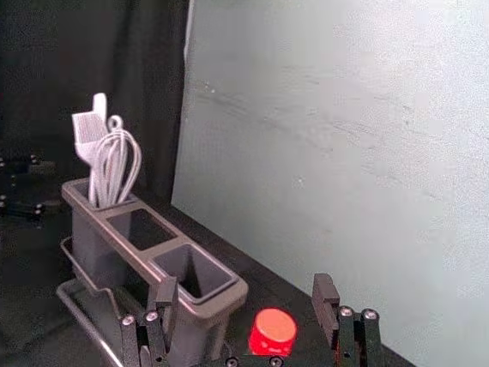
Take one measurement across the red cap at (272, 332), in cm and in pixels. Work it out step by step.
Real size ≈ 3.1 cm
Opposite edges: (252, 328), (296, 337)
Size in the image = √((296 − 252)² + (337 − 328)²) = 45 px
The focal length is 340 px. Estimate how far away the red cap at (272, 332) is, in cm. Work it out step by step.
Distance from the camera = focal length × real size ÷ size in the image = 340 × 3.1 ÷ 45 = 23.4 cm
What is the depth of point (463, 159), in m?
0.61
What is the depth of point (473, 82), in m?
0.58
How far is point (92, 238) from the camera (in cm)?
36.1
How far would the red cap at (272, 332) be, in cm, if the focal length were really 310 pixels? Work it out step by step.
Distance from the camera = focal length × real size ÷ size in the image = 310 × 3.1 ÷ 45 = 21.4 cm
